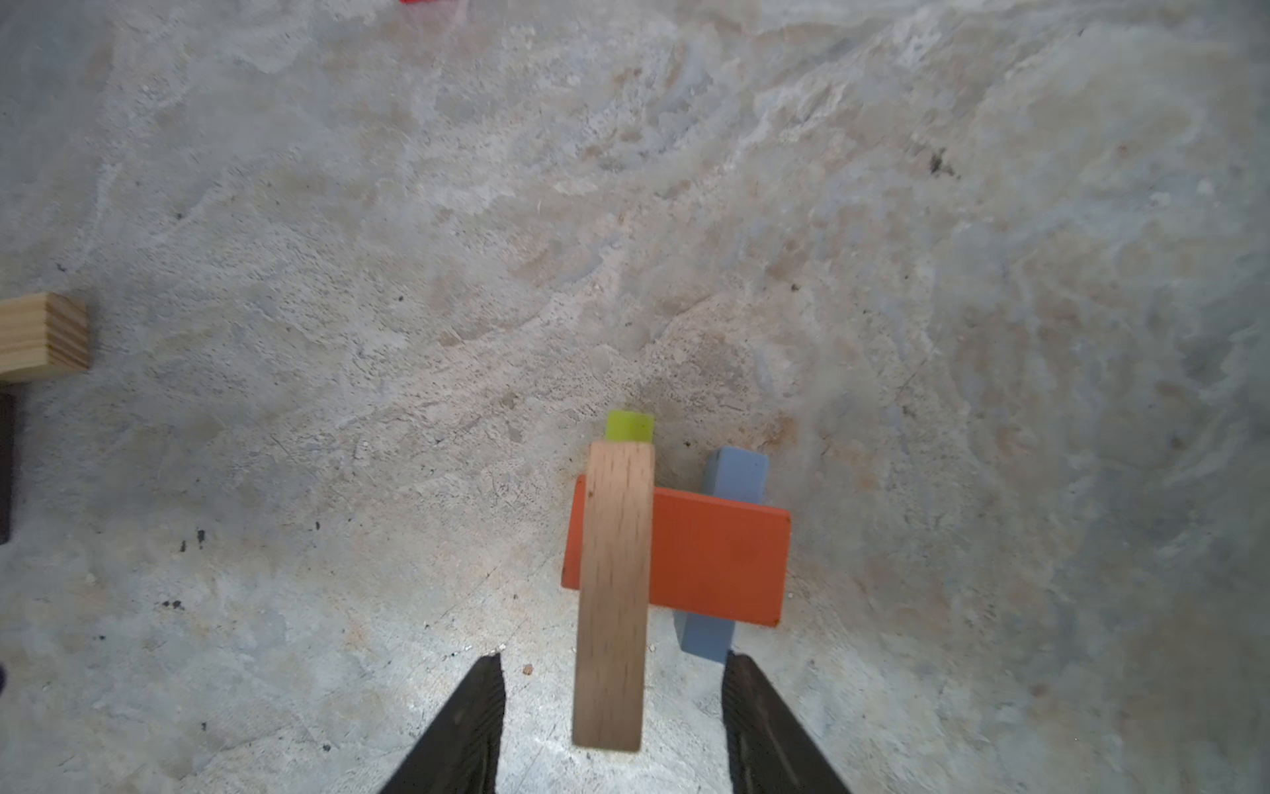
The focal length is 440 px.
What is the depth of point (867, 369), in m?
0.166
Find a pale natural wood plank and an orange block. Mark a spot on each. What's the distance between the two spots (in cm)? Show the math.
Pale natural wood plank: pixel (606, 676), depth: about 9.1 cm
Orange block: pixel (721, 541), depth: about 12.1 cm
Gap across the image: about 3.6 cm
Depth gap = 12.1 - 9.1 = 3.0 cm
Distance = sqrt(gap across the image^2 + depth gap^2) = sqrt(3.6^2 + 3.0^2) = 4.7 cm
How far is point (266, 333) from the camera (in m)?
0.188
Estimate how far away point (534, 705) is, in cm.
16.4
